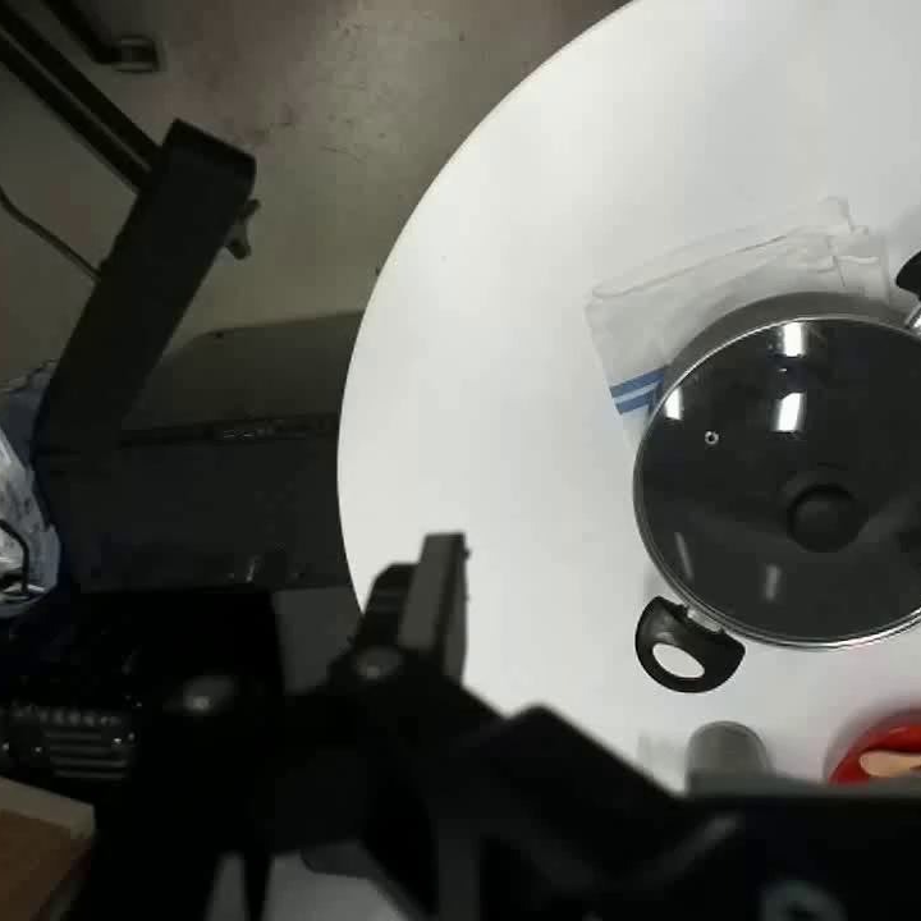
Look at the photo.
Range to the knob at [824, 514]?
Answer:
Looks like 59.4 cm.
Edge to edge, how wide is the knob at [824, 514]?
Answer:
4.4 cm, roughly.
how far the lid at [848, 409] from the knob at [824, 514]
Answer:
Best guess: 7.6 cm.
